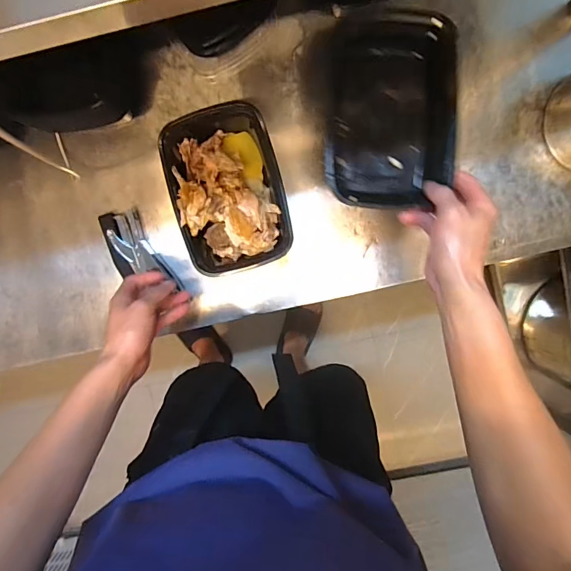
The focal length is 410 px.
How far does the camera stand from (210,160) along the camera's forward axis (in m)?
0.513

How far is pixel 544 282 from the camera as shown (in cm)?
118.8

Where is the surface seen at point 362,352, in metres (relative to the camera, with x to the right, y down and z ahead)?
(0.267, 0.229, 1.471)

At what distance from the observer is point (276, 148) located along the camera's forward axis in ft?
1.948

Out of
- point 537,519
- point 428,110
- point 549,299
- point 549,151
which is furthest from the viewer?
point 549,299

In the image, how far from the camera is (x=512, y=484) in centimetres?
35.6

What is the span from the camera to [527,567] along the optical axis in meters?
0.336

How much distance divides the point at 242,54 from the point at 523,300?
3.481 feet

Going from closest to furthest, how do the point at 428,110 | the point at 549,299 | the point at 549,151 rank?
1. the point at 428,110
2. the point at 549,151
3. the point at 549,299

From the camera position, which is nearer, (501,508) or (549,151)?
(501,508)

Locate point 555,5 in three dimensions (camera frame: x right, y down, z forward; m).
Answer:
(0.379, -0.396, 0.575)

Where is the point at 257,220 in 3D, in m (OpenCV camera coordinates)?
(-0.038, -0.088, 0.540)

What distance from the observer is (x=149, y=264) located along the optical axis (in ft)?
1.960

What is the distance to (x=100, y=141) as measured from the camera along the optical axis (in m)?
0.583

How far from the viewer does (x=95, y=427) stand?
41.0 centimetres

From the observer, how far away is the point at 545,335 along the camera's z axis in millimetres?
1187

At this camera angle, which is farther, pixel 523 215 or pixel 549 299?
pixel 549 299

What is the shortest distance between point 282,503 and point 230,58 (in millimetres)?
554

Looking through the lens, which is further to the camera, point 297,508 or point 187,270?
point 187,270

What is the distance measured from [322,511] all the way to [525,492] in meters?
0.165

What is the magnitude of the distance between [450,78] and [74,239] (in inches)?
21.22

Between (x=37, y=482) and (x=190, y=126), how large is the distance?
434 millimetres

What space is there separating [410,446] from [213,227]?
1.166m
